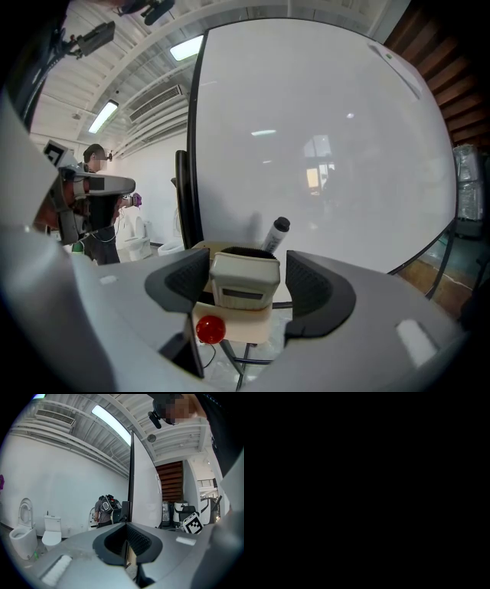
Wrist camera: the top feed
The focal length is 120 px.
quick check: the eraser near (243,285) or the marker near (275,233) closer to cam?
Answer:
the eraser
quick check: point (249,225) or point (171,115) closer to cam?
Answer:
point (249,225)
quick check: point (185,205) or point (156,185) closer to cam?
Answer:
point (185,205)
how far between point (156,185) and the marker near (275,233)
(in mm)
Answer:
approx. 3031mm
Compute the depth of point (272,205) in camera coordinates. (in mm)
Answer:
approx. 173mm
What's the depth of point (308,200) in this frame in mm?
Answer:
approx. 164mm
